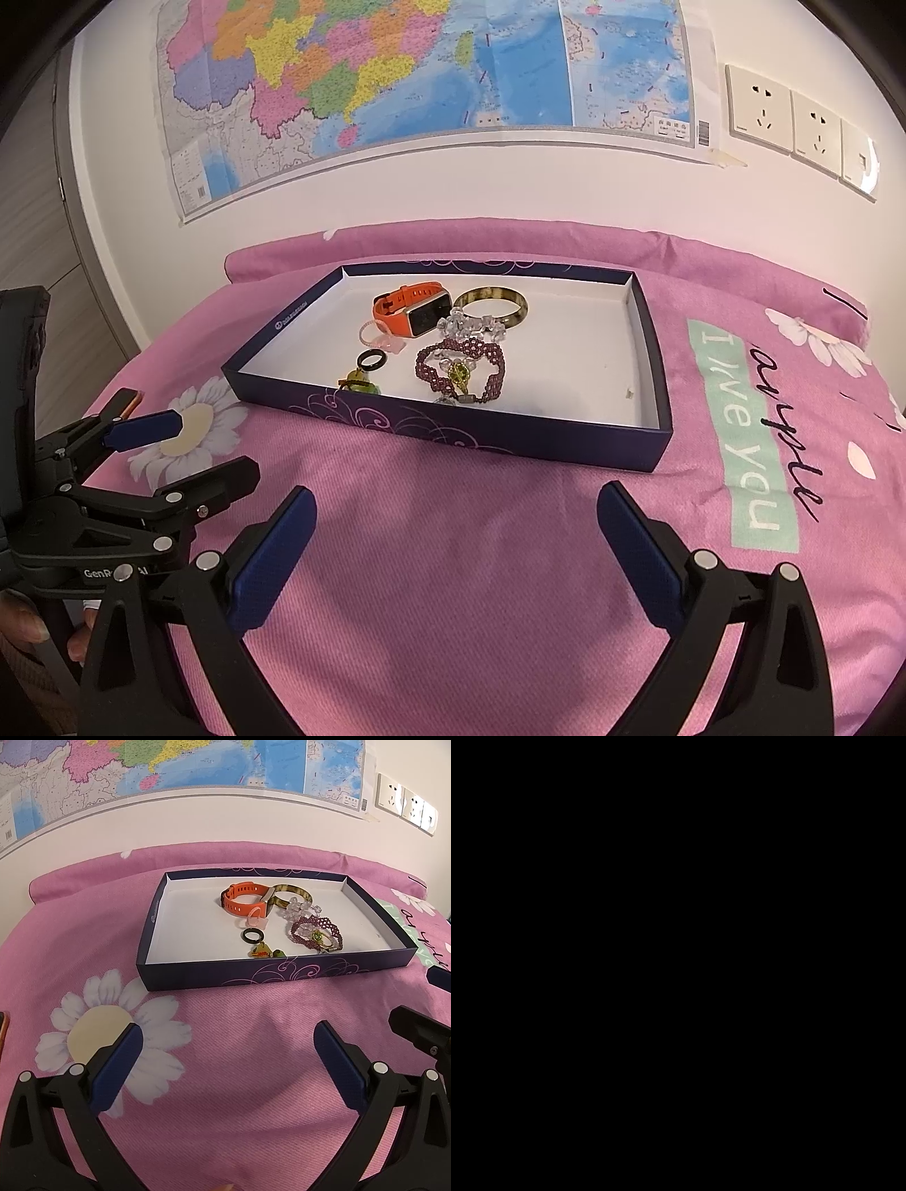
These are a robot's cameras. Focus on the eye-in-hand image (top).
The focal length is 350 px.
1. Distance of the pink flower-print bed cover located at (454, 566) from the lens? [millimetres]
135mm.
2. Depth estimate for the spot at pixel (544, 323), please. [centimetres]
26.0cm.
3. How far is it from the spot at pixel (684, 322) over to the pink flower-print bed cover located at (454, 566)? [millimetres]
257mm.
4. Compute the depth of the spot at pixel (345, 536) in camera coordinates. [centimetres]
15.1cm.
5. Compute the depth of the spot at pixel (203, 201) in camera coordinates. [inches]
18.6in.
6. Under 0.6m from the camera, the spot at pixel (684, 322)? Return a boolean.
True
